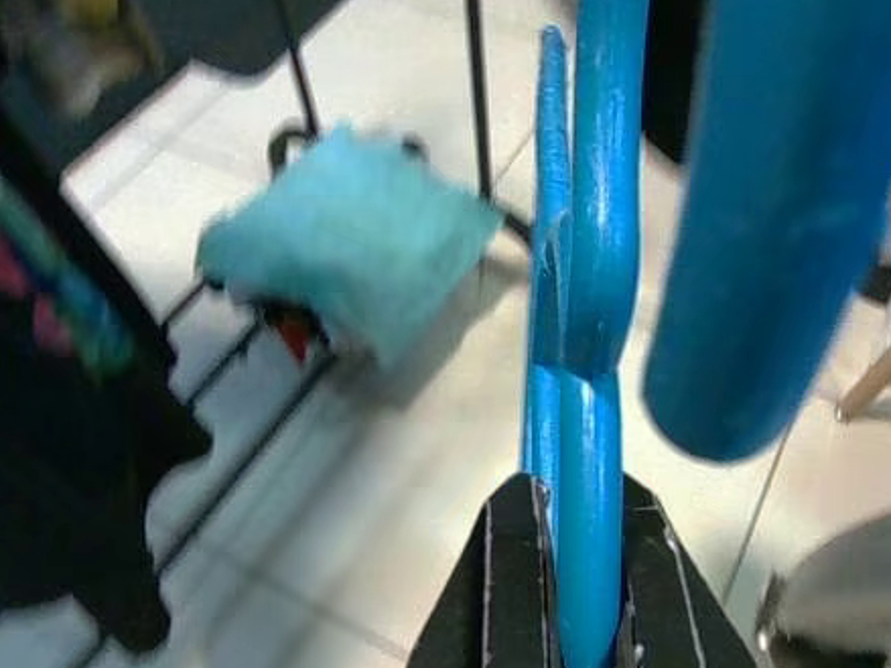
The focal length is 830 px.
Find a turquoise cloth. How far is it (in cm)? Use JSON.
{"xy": [358, 236], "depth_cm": 98.5}
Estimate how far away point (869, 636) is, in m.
0.53
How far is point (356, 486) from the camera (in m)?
1.02
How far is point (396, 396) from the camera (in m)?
1.09
